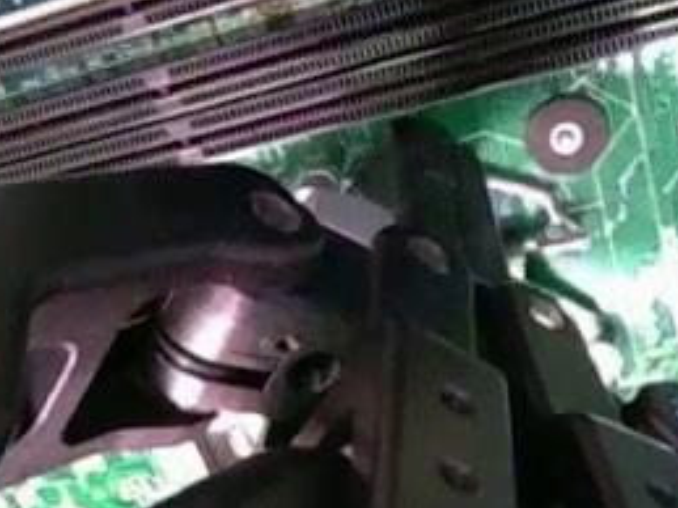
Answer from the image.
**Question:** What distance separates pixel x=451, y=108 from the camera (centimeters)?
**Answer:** about 15.1 centimetres

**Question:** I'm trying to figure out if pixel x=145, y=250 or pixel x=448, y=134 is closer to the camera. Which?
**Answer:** pixel x=145, y=250

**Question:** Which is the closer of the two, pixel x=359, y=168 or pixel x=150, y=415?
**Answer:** pixel x=150, y=415

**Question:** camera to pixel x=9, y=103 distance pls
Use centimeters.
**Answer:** about 15.6 centimetres

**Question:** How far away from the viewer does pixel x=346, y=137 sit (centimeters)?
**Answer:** about 15.4 centimetres

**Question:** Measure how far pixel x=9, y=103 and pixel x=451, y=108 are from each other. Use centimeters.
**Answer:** about 6.6 centimetres

